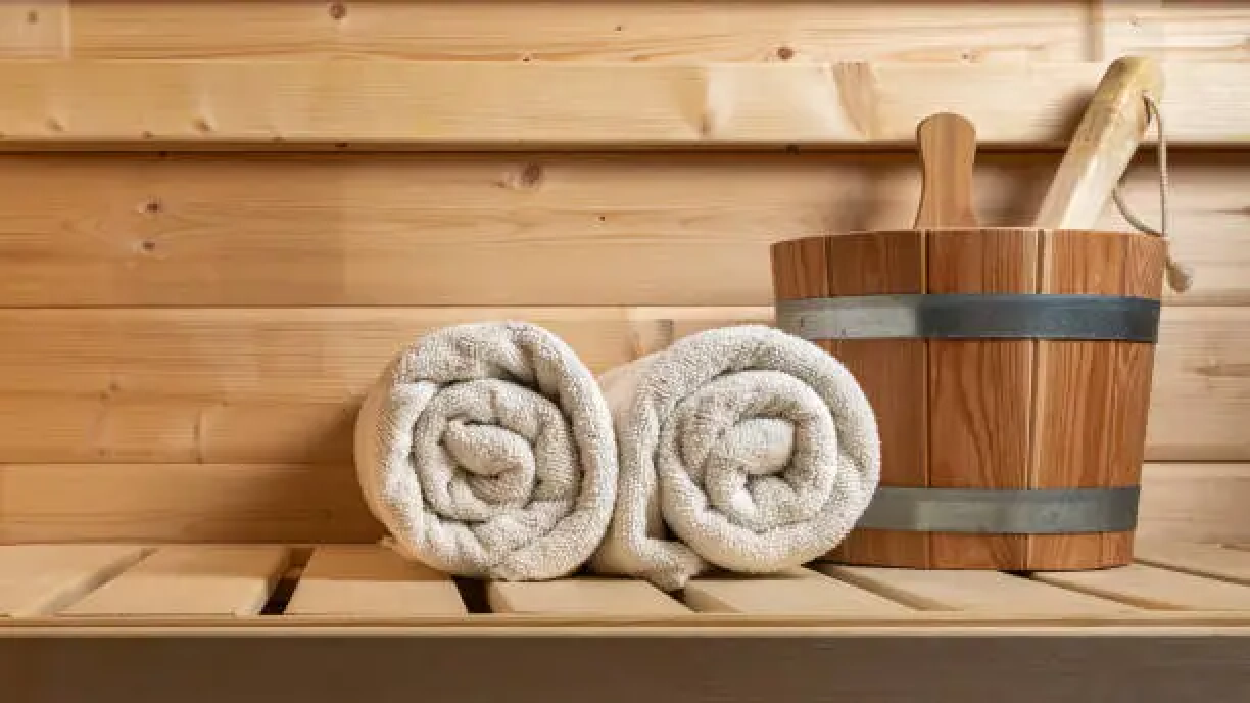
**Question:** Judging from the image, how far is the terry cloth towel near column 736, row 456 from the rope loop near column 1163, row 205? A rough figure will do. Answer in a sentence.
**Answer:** They're about 0.4 metres apart.

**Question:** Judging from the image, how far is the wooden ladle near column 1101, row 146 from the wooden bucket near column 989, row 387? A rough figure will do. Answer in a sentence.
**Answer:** They're about 0.3 metres apart.

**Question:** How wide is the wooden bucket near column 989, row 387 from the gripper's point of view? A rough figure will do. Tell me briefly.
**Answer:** 0.3 metres

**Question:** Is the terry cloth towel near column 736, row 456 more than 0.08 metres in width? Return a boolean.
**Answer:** True

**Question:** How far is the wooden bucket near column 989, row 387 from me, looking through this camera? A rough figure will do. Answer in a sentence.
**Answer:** The camera is 1.6 metres from the wooden bucket near column 989, row 387.

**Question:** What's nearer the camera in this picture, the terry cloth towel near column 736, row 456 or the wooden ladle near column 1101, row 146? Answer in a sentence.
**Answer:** The terry cloth towel is the nearer one.

